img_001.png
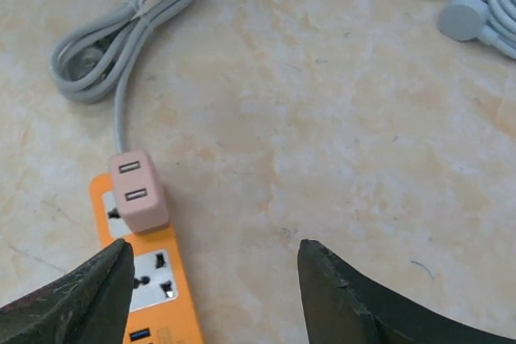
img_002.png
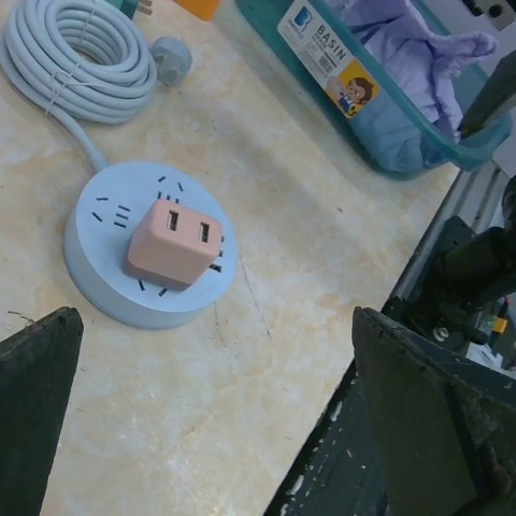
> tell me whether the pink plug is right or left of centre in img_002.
left
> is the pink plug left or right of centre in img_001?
left
